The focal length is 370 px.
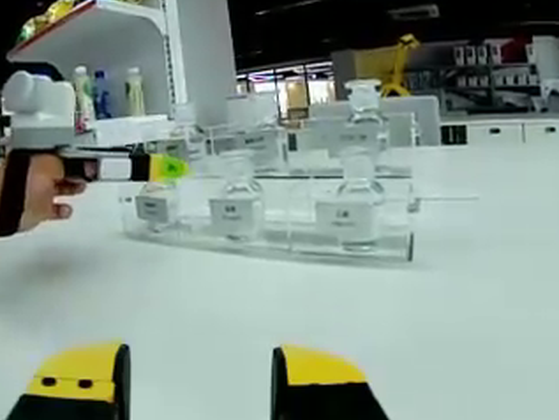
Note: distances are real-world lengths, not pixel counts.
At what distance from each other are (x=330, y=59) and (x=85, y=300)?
5.377 meters

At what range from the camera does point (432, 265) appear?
0.964ft

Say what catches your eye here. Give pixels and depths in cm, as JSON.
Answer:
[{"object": "rack", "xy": [268, 235], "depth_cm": 35.9}]

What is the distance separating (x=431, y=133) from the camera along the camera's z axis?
108.4cm

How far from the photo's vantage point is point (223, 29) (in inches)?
134.32

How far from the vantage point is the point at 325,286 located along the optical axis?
0.918ft

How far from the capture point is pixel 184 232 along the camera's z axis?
40.0cm

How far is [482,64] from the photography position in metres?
4.499

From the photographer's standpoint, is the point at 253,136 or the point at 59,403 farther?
the point at 253,136

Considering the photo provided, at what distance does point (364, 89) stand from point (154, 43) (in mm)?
1035

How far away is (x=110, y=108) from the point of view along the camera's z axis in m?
1.255

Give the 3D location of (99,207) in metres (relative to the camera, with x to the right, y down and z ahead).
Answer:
(-0.318, 0.000, 0.608)

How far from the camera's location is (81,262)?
1.134 feet

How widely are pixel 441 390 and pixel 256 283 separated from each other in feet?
0.570

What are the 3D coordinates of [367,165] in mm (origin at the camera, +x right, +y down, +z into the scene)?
(85, -41, 347)

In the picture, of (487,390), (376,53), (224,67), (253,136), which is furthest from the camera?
(224,67)

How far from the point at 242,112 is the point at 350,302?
2.673 m

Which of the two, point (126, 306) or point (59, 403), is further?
point (126, 306)
